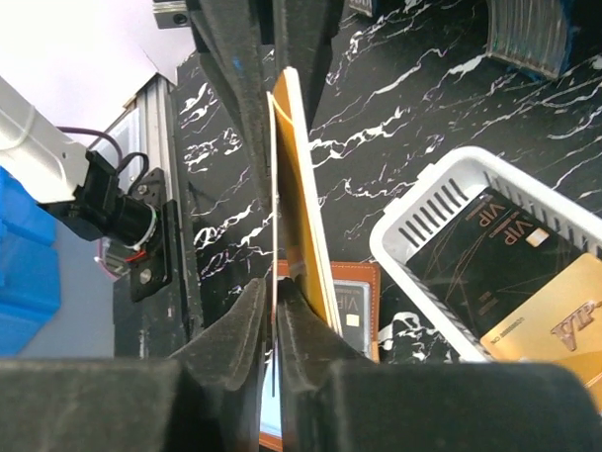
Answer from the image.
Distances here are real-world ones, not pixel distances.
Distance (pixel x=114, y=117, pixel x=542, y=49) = 71.5 centimetres
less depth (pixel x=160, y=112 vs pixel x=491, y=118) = Pixel x=491, y=118
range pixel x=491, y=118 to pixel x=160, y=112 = 53.0 centimetres
